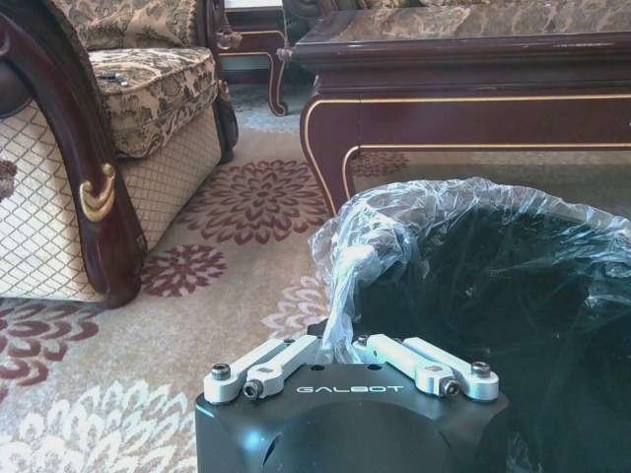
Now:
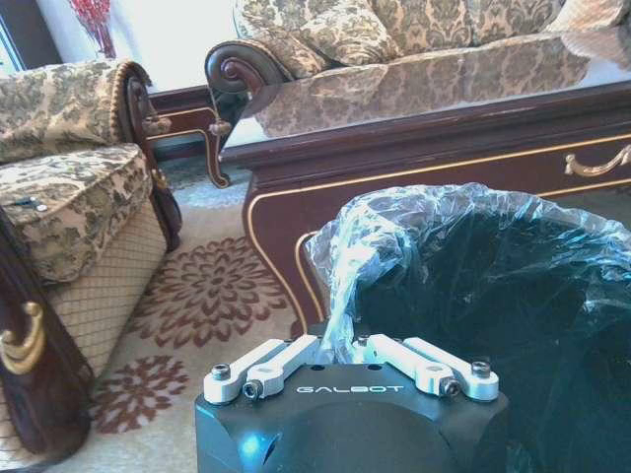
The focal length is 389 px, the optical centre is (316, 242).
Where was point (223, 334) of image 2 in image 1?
[262, 238]
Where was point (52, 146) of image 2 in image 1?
[133, 40]
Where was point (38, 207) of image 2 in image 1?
[121, 83]
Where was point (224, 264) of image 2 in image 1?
[271, 181]
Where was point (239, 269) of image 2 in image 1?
[284, 187]
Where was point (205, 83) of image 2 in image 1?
[280, 4]
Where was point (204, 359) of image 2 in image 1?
[242, 254]
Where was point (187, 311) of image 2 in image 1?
[232, 215]
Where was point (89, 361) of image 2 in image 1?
[145, 233]
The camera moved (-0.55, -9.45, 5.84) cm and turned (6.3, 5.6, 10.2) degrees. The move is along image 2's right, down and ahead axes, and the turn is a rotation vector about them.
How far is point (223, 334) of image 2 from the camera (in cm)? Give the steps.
Same point in image 1: (262, 238)
Lens distortion: small
With the camera's turn undone = (262, 238) rotated by (-6.3, -5.6, -10.2) degrees = (226, 294)
Shift in y = 294 - 334 = -40 px
Pixels from centre = 294 - 242 = 52 px
Depth = (focal length · move down - pixels from centre · move ahead) / shift = (389 · (-9.45) - 52 · 5.84) / (-40) = (-3676.05 - 303.68) / (-40) = -3979.73 / (-40) = 99.5 cm
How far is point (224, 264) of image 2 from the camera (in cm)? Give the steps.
Same point in image 1: (271, 181)
Lens distortion: small
With the camera's turn undone = (271, 181) rotated by (-6.3, -5.6, -10.2) degrees = (226, 236)
Shift in y = 236 - 264 = -28 px
Pixels from centre = 236 - 242 = -6 px
Depth = (focal length · move down - pixels from centre · move ahead) / shift = (389 · (-9.45) - (-6) · 5.84) / (-28) = (-3676.05 - (-35.04)) / (-28) = -3641.01 / (-28) = 130.0 cm
